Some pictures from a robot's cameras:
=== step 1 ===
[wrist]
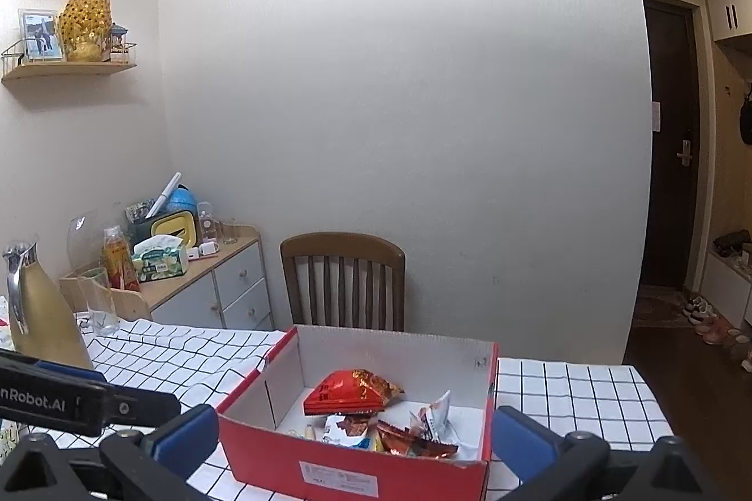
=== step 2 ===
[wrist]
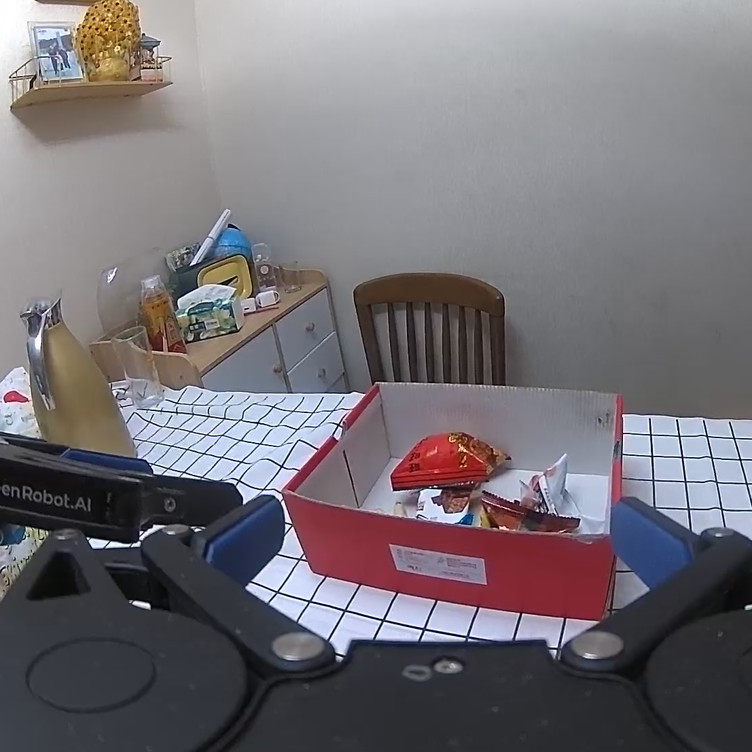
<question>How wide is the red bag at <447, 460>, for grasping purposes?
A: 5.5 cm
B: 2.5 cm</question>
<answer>A</answer>
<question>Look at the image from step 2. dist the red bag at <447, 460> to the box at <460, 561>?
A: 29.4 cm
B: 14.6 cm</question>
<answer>B</answer>
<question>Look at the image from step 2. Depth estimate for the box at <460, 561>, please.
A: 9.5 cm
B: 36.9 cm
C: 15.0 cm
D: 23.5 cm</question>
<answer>B</answer>
